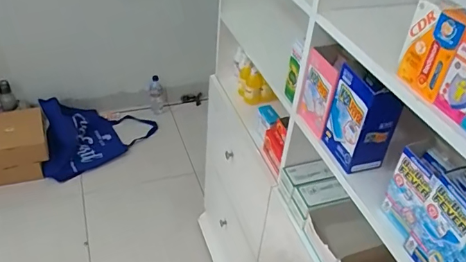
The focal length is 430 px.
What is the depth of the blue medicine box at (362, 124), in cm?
72.8
